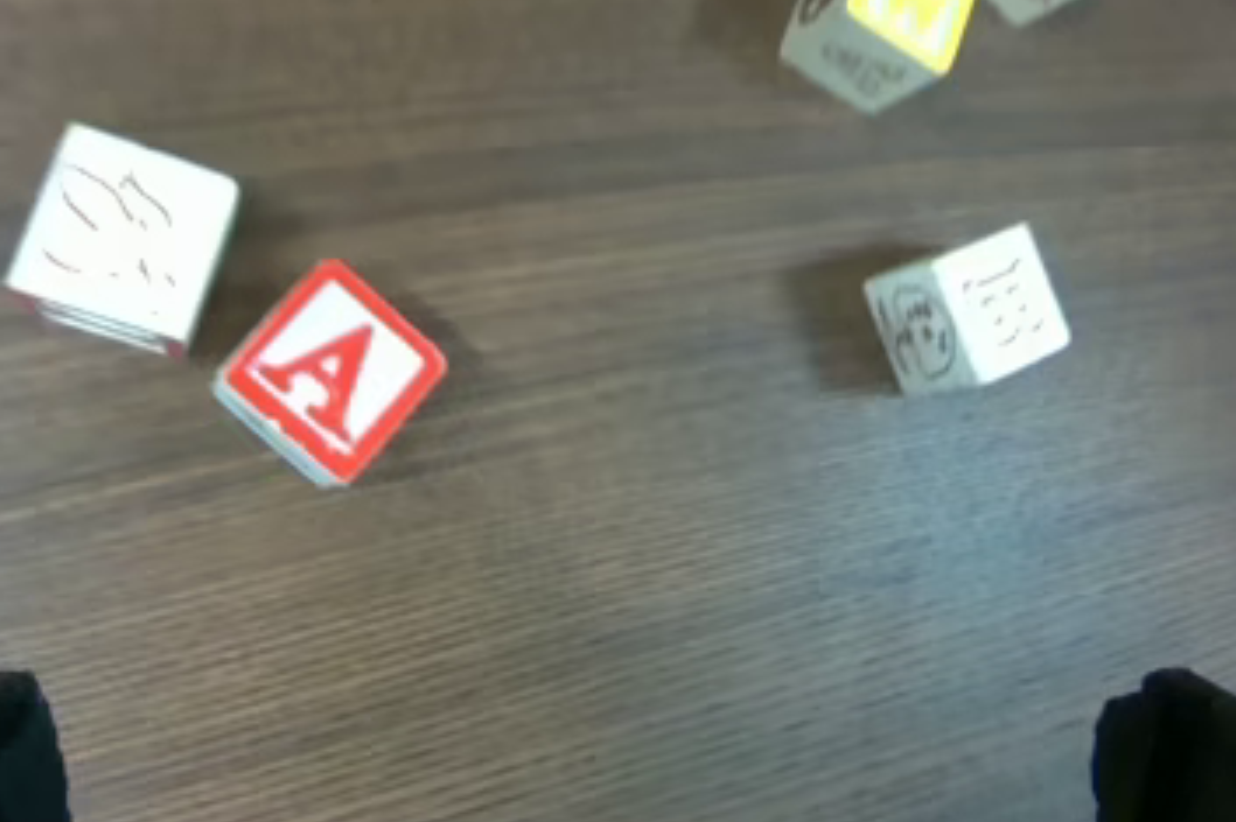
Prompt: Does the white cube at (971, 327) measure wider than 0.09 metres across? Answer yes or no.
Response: no

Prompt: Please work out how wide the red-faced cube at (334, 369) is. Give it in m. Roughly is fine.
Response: approx. 0.03 metres

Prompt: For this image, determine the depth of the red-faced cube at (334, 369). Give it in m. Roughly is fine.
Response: approx. 0.20 metres

